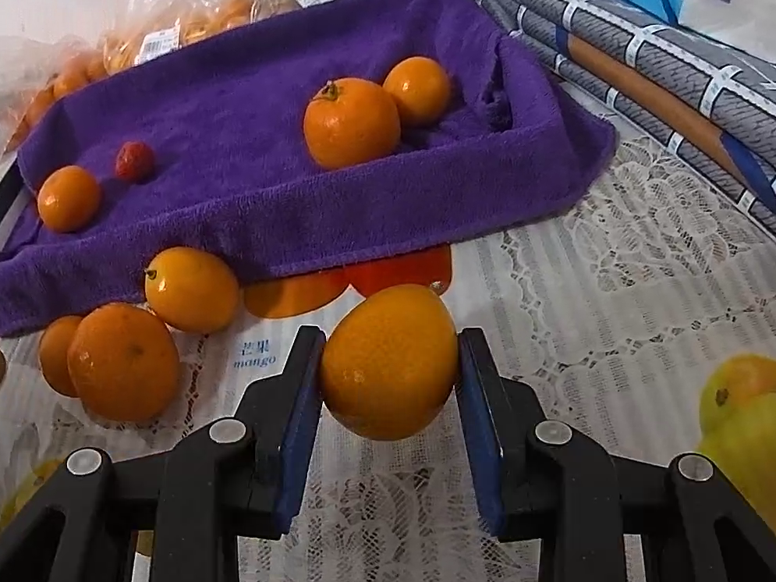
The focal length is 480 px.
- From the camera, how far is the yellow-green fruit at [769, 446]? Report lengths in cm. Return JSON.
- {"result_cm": 9.5}
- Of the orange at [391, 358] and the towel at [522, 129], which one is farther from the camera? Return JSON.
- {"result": "towel"}
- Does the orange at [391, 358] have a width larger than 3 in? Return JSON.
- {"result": false}
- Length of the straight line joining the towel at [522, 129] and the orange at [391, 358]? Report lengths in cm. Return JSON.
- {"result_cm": 9.8}
